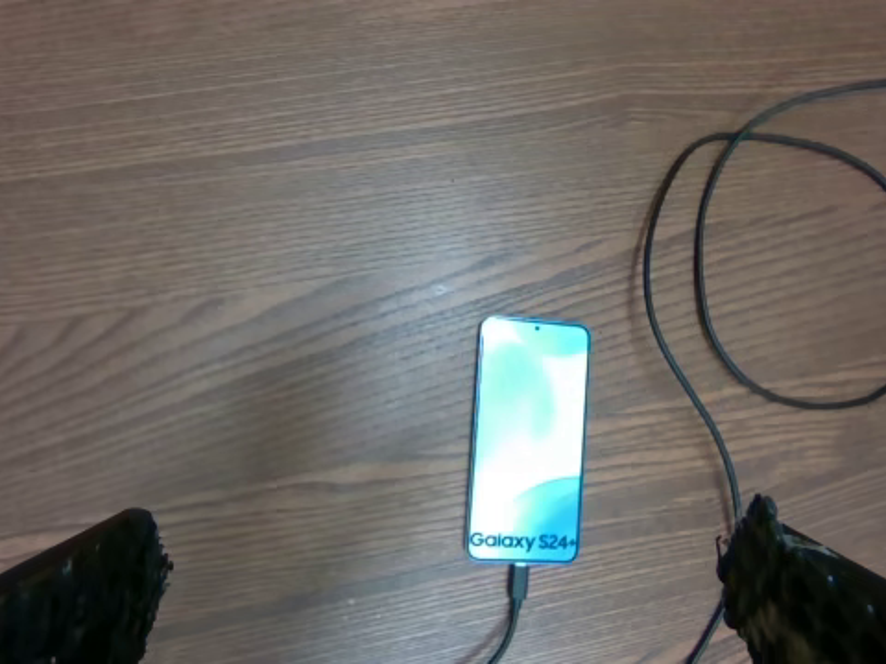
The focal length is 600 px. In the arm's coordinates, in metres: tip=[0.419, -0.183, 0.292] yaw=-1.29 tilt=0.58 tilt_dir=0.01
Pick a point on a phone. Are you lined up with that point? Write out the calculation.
Phone: at (534, 351)
Spot straight below the gripper: (372, 430)
Offset right in the picture: about 0.106 m
Offset up in the picture: about 0.053 m
Picture right, in the arm's axes = (cos(yaw), sin(yaw)) = (cos(-1.29), sin(-1.29)) = (0.277, -0.961)
Picture up, in the arm's axes = (-sin(yaw), cos(yaw)) = (0.961, 0.277)
Move = offset right * picture right + offset up * picture up = 0.106 * (0.277, -0.961) + 0.053 * (0.961, 0.277) = (0.080, -0.087) m
Goal = tip + move = (0.419, -0.183) + (0.080, -0.087) = (0.499, -0.270) m
Length of the move = sqrt(0.080^2 + (-0.087)^2) = 0.118 m
Lined up (within 0.02 m)? 0.118 >= 0.02, so no
